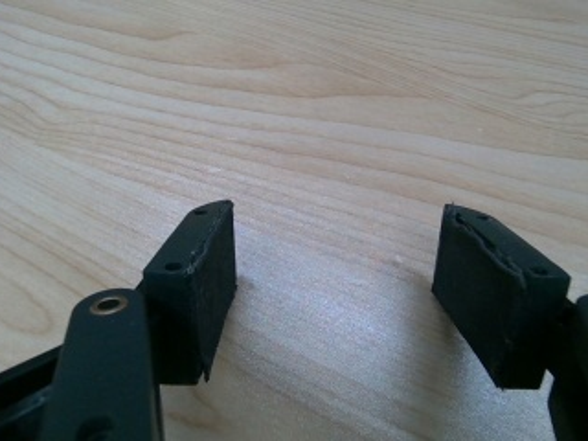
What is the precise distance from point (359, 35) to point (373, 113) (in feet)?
0.181

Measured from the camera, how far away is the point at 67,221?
0.392 ft

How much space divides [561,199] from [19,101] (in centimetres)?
19.5

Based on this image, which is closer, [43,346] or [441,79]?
[43,346]

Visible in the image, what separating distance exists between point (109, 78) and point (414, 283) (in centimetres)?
14.0

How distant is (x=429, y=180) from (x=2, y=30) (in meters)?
0.196

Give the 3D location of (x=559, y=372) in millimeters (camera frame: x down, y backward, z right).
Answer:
(24, -62, 42)

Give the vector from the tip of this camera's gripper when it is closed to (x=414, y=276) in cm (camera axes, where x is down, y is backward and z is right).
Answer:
(0.9, 0.3, 2.1)

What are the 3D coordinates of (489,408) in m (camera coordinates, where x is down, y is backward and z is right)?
(0.043, -0.089, 0.045)

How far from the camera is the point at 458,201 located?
0.125 m

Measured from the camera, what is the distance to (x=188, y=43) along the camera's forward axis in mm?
177

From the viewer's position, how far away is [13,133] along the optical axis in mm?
142

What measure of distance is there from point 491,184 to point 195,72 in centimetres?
12.1

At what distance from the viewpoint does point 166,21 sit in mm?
188

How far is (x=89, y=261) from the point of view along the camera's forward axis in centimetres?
11.1

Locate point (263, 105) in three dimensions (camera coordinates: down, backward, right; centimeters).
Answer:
(-4.3, -15.1, -1.1)

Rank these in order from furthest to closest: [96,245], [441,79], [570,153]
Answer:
[441,79], [570,153], [96,245]

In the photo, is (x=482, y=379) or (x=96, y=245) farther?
(x=96, y=245)

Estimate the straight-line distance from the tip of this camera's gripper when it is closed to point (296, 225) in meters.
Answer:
0.014

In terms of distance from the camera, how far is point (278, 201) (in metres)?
0.124

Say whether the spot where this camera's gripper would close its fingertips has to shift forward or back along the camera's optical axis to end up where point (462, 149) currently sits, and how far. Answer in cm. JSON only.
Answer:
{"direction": "forward", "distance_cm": 2.7}

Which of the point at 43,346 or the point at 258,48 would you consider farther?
the point at 258,48

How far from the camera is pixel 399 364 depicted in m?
0.095

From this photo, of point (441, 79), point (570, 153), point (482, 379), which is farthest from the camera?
point (441, 79)

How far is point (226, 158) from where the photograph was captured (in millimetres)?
135

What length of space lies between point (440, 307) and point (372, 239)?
2.6 cm

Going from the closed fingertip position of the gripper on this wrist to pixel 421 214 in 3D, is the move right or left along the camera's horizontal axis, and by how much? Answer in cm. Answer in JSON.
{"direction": "right", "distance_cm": 2.7}
